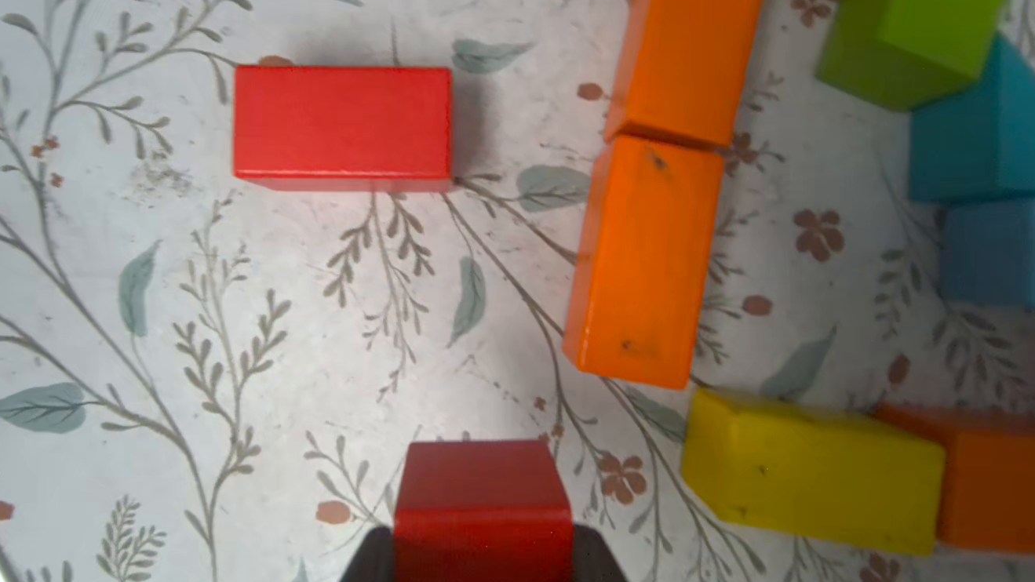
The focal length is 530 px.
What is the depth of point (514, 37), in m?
0.168
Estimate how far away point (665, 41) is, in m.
0.140
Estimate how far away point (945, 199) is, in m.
0.159
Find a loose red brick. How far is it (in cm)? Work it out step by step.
Location: (343, 125)
Opposite edges: (233, 127), (452, 130)
Span in the image = √((452 - 233)² + (130 - 127)²) = 219 px
Physical span ≈ 5.7 cm
Distance from the camera = focal length × physical span / span in the image = 530 × 5.7 / 219 = 13.8 cm
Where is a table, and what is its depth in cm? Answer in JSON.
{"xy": [85, 303], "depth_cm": 16.5}
